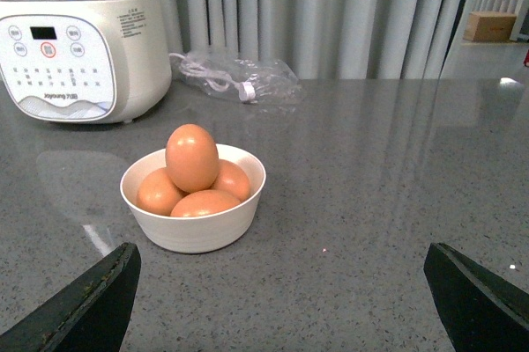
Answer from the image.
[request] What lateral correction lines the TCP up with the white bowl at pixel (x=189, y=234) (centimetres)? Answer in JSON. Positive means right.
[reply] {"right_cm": -4.9}
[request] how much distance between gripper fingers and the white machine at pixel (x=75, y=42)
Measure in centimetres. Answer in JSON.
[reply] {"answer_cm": 40.7}
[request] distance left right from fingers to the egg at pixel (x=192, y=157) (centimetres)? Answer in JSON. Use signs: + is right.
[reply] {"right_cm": -4.9}
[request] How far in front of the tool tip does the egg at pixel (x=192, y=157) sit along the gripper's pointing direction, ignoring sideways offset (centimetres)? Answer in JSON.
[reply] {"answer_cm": 15.7}
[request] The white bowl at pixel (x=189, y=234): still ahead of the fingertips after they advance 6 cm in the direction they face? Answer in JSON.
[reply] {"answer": true}
